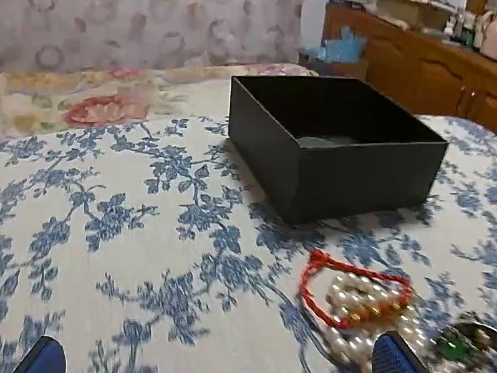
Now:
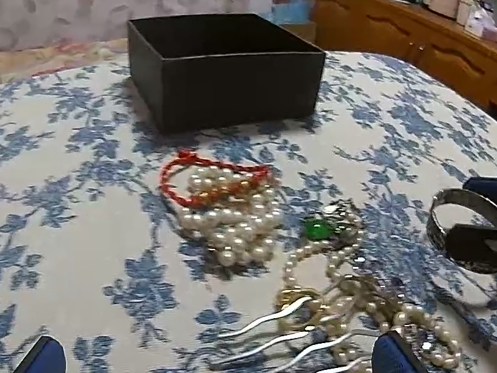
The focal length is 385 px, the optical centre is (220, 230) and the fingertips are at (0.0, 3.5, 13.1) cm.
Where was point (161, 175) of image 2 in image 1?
[298, 281]
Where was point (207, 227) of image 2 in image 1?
[363, 356]
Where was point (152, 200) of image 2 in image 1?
[292, 313]
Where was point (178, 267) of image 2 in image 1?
out of view
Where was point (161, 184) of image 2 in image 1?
[300, 293]
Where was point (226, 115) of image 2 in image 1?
[349, 204]
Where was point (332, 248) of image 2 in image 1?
[465, 369]
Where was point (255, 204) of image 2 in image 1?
[403, 327]
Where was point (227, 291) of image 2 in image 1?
out of view
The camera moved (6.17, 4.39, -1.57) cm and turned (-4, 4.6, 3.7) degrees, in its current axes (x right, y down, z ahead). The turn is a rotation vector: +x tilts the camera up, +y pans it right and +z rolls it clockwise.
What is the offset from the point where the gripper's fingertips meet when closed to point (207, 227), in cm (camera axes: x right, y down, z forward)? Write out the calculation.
Same point in image 1: (363, 356)
Lens distortion: too large to triangulate
Depth by eye ≈ 18.7 cm
Right of the camera = (x − centre x) × depth ÷ focal length = (207 − 220) × 18.7 ÷ 385 = -0.6 cm
Down from the camera = (y − centre y) × depth ÷ focal length = (227 − 230) × 18.7 ÷ 385 = -0.1 cm
From the fingertips = (right, down, depth) − fingertips = (-0.6, -0.1, 18.7) − (0.0, 3.5, 13.1) = (-0.6, -3.6, 5.6) cm
Would closing now pinch that exact spot? no
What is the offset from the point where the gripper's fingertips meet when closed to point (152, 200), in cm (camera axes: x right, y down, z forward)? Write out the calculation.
Same point in image 1: (292, 313)
Lens distortion: small
Without the rotation = (292, 313) rotated by (4, -4.6, -3.7) degrees = (264, 281)
Disparity in x = 264 − 152 = 112 px
Pixels from centre = 264 − 220 = 44 px
Depth = (focal length × move right − pixels from centre × move ahead) ÷ disparity = (385 × 6.17 − 44 × (-1.57)) ÷ 112 = (2375.45 − (-69.08)) ÷ 112 = 2444.53 ÷ 112 = 21.8 cm
Right of the camera = (x − centre x) × depth ÷ focal length = (152 − 220) × 21.8 ÷ 385 = -3.9 cm
Down from the camera = (y − centre y) × depth ÷ focal length = (200 − 230) × 21.8 ÷ 385 = -1.7 cm
From the fingertips = (right, down, depth) − fingertips = (-3.9, -1.7, 21.8) − (0.0, 3.5, 13.1) = (-3.9, -5.2, 8.7) cm
Would closing now pinch that exact spot? no
